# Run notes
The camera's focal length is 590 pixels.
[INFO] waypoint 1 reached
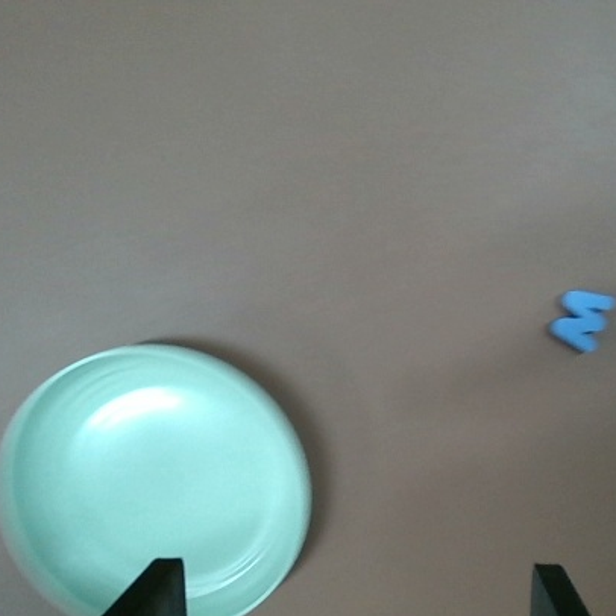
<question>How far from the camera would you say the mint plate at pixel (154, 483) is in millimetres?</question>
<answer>403 mm</answer>
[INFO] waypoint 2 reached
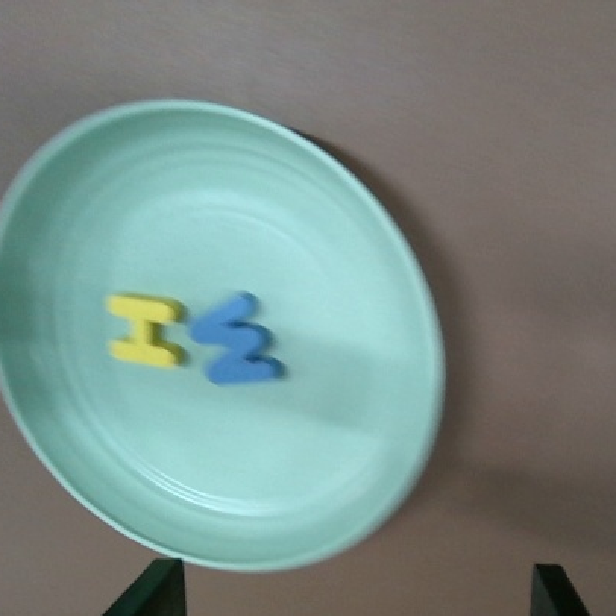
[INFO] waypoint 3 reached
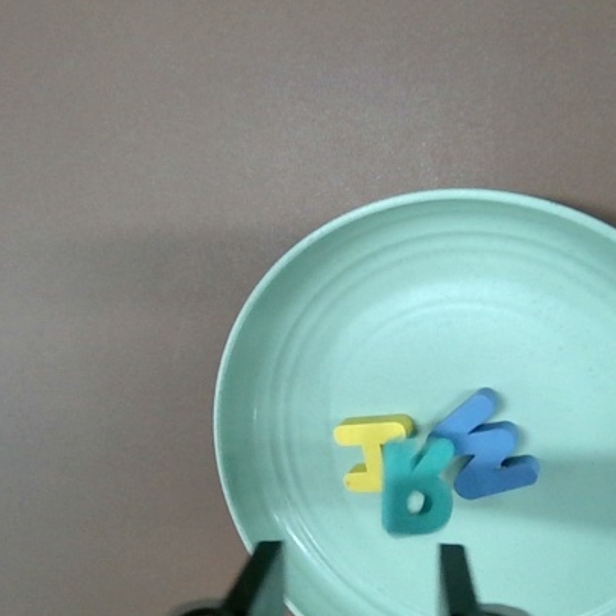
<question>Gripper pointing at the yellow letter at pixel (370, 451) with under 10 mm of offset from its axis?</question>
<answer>no</answer>
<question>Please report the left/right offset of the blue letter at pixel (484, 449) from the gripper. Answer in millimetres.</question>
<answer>right by 43 mm</answer>
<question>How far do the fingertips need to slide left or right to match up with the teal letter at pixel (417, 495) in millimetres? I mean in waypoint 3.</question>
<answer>right by 19 mm</answer>
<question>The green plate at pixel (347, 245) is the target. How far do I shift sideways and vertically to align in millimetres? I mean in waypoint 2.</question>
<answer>left by 9 mm; up by 106 mm</answer>
